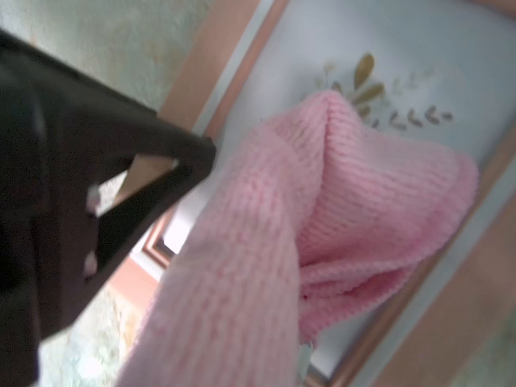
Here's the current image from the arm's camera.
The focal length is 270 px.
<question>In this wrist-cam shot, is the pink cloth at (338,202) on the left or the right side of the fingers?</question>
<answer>Right</answer>
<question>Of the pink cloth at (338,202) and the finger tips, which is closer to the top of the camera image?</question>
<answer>The pink cloth at (338,202)</answer>
